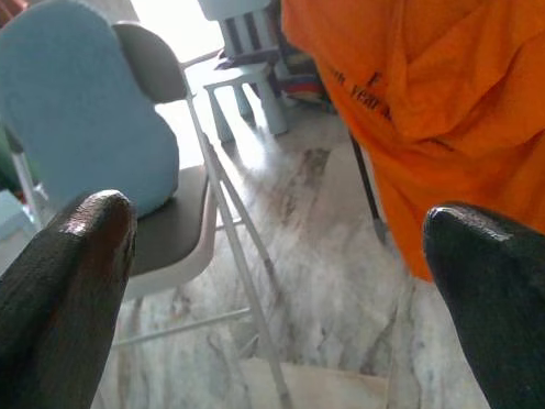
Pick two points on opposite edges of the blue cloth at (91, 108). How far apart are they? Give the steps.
Actual size ≈ 25.9 cm
Opposite edges: (24, 148), (136, 83)
Size in the image = √((136 − 24)² + (148 − 83)²) = 129 px
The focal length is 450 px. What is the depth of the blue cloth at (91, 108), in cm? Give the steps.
Distance = focal length × actual size / size in the image = 450 × 25.9 / 129 = 90.3 cm
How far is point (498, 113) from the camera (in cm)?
51.9
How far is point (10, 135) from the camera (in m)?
0.93
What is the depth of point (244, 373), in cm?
101.3
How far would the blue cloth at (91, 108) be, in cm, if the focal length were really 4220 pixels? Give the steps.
Distance = focal length × actual size / size in the image = 4220 × 25.9 / 129 = 847.3 cm
